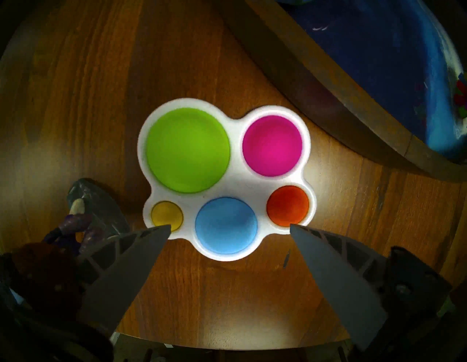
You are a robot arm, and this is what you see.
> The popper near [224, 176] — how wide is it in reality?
~11.5 centimeters
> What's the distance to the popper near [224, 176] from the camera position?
~12.8 centimeters
